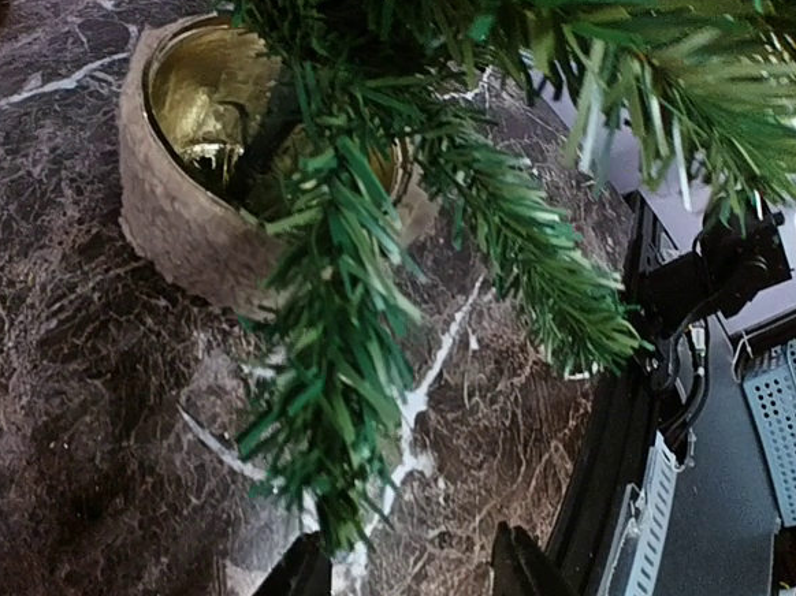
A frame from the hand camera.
Lateral offset, tool tip to the drooping branch located at column 334, row 369? Give it in centimetres. Answer: left by 1.4
How far is the beige pot located at column 181, row 226 from the end effector fingertips? Give it in centimetres. Digits only. Answer: 10.0
How far off is the drooping branch located at column 334, row 369 from whoever took this picture? Give it in centimetres. Digits only. Answer: 7.8
